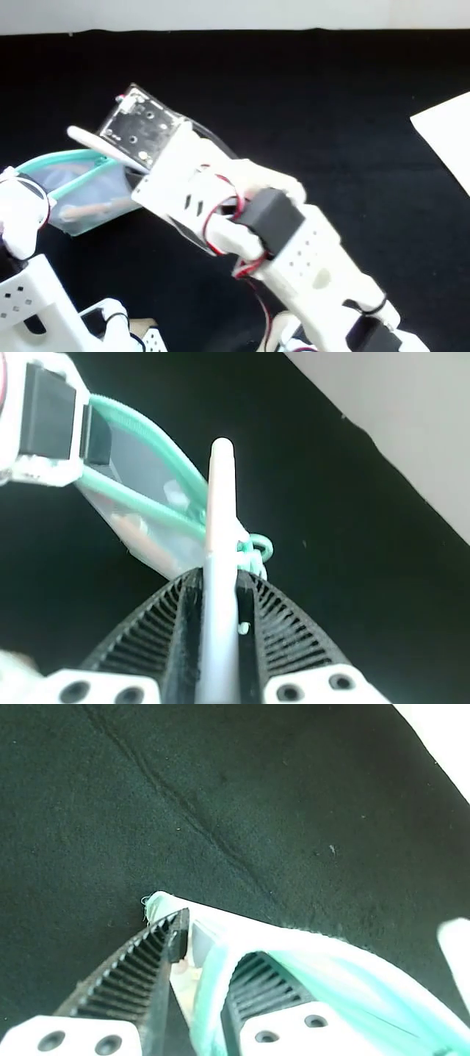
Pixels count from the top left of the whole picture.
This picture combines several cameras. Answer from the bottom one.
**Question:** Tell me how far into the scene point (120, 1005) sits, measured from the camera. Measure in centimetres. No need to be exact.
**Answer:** ~9cm

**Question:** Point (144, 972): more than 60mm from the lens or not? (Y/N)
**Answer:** Y

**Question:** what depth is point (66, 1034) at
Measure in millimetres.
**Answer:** ~72mm

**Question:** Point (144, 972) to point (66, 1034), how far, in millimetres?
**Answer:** ~31mm

